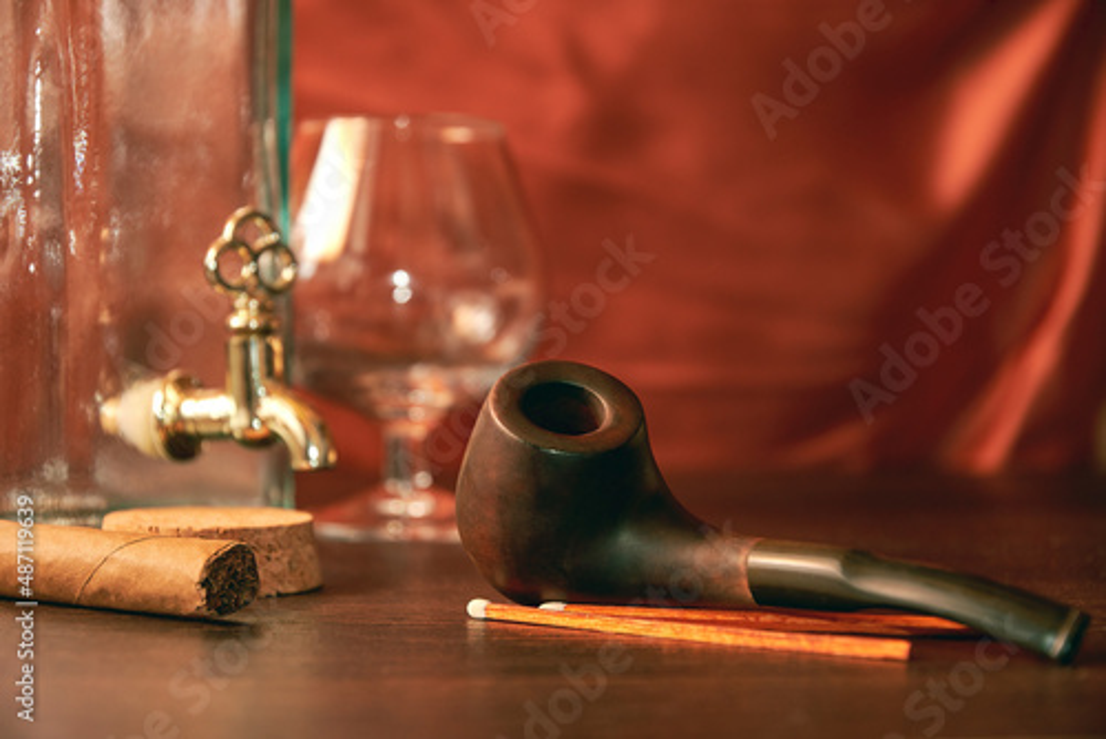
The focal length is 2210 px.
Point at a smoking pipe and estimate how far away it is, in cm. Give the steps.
Position in the image: (649, 547)
Edges: (463, 463), (1073, 649)
Size in the image = sqrt((1073 - 463)^2 + (649 - 463)^2) = 638 px
True size ≈ 13.6 cm
Depth = focal length * true size / size in the image = 2210 * 13.6 / 638 = 47.1 cm
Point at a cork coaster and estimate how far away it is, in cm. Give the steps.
Position in the image: (248, 527)
Edges: (105, 516), (317, 558)
Size in the image = sqrt((317 - 105)^2 + (558 - 516)^2) = 216 px
True size ≈ 5.0 cm
Depth = focal length * true size / size in the image = 2210 * 5.0 / 216 = 51.2 cm
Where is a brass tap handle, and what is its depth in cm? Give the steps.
Position in the image: (251, 259)
Edges: (228, 220), (270, 295)
Size in the image = sqrt((270 - 228)^2 + (295 - 220)^2) = 86 px
True size ≈ 2.2 cm
Depth = focal length * true size / size in the image = 2210 * 2.2 / 86 = 56.5 cm
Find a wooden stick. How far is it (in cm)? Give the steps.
Position in the image: (700, 631)
Edges: (470, 609), (908, 653)
Size in the image = sqrt((908 - 470)^2 + (653 - 609)^2) = 440 px
True size ≈ 8.8 cm
Depth = focal length * true size / size in the image = 2210 * 8.8 / 440 = 44.2 cm
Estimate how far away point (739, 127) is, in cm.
87.4
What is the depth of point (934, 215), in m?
0.88
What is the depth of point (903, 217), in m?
0.88
